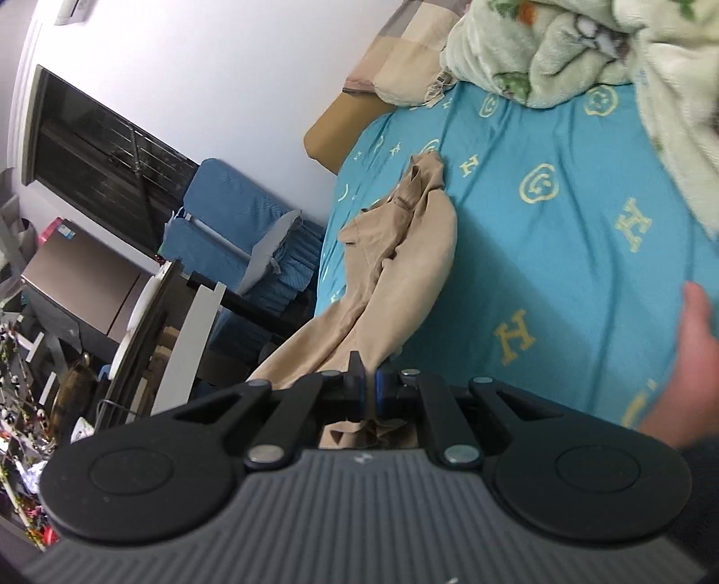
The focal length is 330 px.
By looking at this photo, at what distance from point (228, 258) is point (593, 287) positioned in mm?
1749

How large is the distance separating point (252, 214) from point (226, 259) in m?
0.336

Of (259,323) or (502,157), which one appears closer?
(502,157)

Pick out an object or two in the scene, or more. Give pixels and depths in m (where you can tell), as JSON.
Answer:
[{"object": "teal sheet", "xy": [562, 225], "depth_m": 0.348}, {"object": "tan garment", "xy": [405, 252]}]

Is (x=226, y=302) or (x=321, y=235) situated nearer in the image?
(x=226, y=302)

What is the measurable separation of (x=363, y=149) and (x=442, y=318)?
2.774ft

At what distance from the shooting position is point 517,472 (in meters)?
0.048

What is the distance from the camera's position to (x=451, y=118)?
717mm

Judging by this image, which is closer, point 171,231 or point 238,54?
point 238,54

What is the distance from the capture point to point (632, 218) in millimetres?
266

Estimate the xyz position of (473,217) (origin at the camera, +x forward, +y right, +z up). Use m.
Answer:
(0.479, 0.165, 0.091)

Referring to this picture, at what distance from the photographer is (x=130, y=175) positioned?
1.579 metres

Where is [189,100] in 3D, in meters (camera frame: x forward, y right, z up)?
(1.210, -0.805, 0.812)

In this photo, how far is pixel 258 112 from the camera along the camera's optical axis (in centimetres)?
127.9

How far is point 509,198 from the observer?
442mm

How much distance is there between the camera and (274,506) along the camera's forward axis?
4.2cm

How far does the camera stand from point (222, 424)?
0.212ft

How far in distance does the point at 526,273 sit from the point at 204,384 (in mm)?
1436
